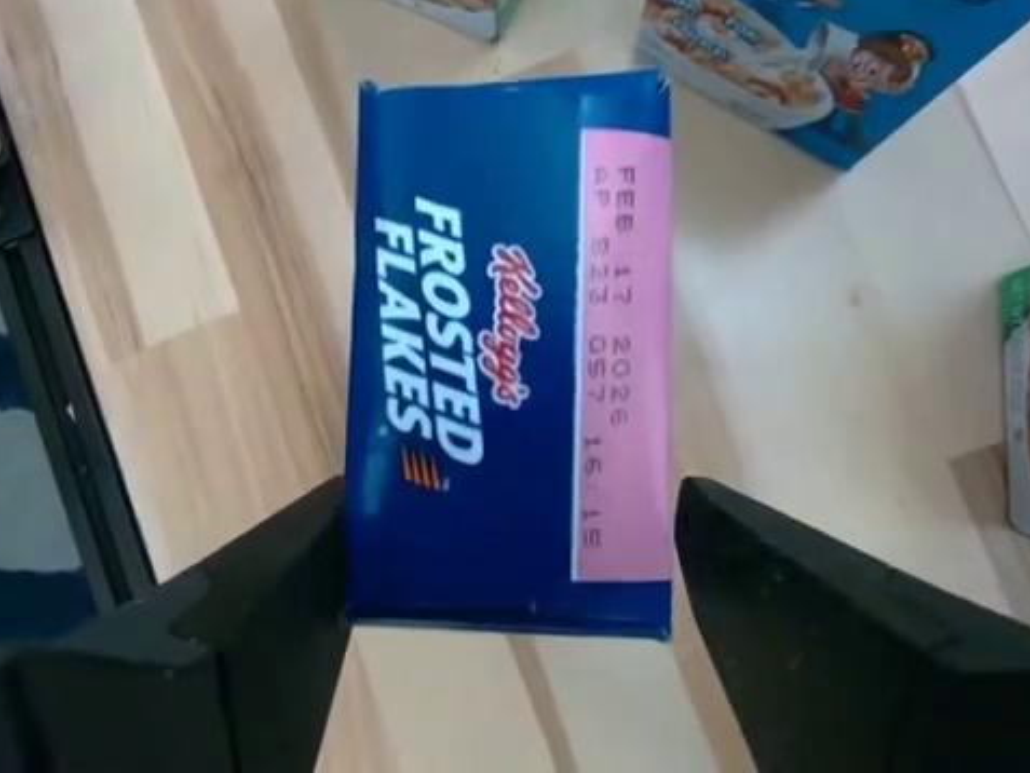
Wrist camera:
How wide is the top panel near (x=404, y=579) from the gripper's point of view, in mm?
39
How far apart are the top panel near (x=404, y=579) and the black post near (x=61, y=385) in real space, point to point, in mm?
190
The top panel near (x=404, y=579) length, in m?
0.066
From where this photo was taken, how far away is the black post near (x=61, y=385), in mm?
228
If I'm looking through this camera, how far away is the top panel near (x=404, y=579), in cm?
8.4
